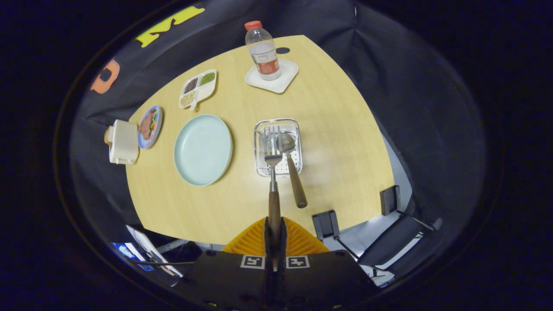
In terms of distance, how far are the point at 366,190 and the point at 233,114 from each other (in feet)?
1.299

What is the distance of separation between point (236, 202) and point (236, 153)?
0.445ft

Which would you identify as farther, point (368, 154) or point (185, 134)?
point (185, 134)

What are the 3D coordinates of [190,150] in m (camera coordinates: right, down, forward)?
(-0.254, -0.025, 0.333)

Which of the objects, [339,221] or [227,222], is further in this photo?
[227,222]

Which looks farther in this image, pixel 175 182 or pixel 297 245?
pixel 175 182

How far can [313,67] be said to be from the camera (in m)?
0.328

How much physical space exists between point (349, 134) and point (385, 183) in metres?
0.170

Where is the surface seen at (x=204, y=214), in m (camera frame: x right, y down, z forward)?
(-0.205, 0.175, 0.307)

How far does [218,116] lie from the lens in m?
0.341

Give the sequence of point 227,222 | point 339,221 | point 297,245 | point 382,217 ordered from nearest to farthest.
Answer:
point 297,245 → point 339,221 → point 227,222 → point 382,217

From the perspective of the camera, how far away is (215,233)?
0.974 feet

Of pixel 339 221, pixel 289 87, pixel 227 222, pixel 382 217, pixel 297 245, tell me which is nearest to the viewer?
pixel 297 245

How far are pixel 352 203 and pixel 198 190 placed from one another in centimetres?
38.6

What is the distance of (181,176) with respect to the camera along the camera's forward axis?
30.5cm

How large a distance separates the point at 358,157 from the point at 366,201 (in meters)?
0.122

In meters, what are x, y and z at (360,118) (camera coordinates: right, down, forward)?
(0.200, -0.114, 0.293)

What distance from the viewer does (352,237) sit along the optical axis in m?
0.800

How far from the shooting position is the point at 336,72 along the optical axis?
1.038 ft

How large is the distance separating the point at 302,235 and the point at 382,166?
11.51 inches

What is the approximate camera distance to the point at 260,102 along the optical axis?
0.332 metres

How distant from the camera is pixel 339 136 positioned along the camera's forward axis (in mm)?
294

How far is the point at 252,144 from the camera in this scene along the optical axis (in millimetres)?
317
